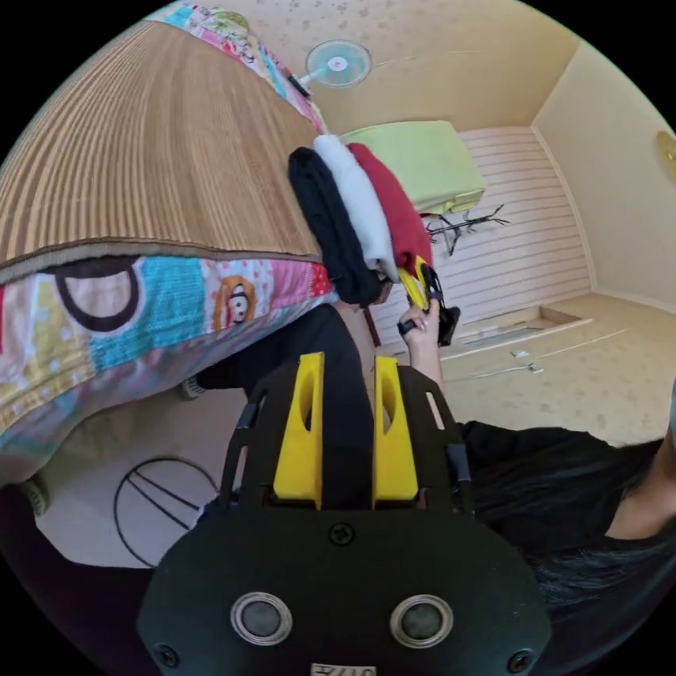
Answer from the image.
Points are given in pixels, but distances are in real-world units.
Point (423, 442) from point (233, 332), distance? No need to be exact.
Around 25 cm.
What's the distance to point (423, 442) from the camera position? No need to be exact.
7 cm or so.
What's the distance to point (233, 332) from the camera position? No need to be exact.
26 cm, roughly.
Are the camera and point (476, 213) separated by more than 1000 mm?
Yep.
